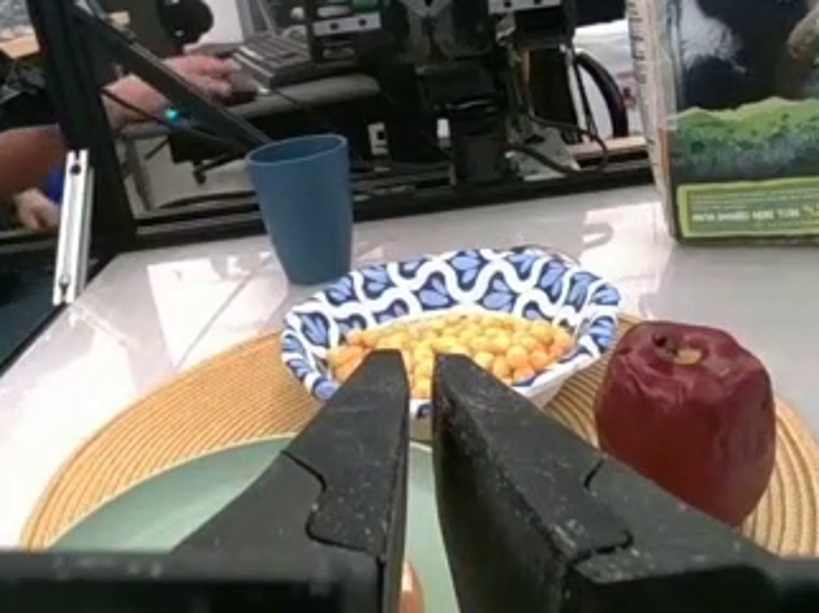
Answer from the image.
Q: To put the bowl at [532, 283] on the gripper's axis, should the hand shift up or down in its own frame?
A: down
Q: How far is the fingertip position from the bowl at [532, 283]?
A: 0.392 metres
